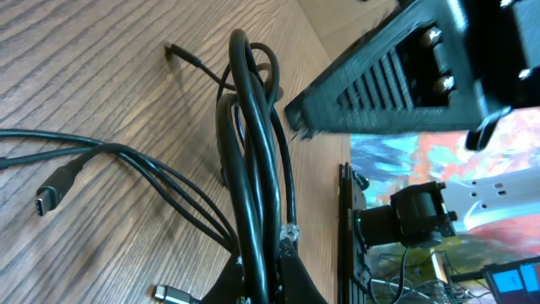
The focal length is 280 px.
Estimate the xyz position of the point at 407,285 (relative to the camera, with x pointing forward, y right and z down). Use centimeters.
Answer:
(131.9, 66.1, 64.5)

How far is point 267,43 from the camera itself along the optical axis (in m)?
0.492

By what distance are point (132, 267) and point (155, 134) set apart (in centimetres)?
10.5

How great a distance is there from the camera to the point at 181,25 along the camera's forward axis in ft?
1.018

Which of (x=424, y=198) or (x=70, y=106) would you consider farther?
(x=424, y=198)

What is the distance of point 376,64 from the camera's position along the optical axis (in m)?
0.119

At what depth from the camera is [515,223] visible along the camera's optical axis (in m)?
1.252

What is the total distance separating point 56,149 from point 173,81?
12.8 centimetres

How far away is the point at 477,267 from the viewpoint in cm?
147.3

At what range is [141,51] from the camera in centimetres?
25.0

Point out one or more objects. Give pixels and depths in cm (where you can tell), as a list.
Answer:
- cables [252, 144]
- flat black plug [49, 196]: 15.5 cm
- worktop [100, 68]: 21.1 cm

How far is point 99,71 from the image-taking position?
8.24 inches

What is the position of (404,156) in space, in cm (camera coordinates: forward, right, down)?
(109.4, 53.5, 1.5)

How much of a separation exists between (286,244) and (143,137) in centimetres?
18.1

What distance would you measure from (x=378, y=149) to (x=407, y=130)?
1036 mm

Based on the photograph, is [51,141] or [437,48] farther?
[51,141]

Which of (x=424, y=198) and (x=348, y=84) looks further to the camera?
(x=424, y=198)

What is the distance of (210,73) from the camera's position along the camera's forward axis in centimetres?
31.6
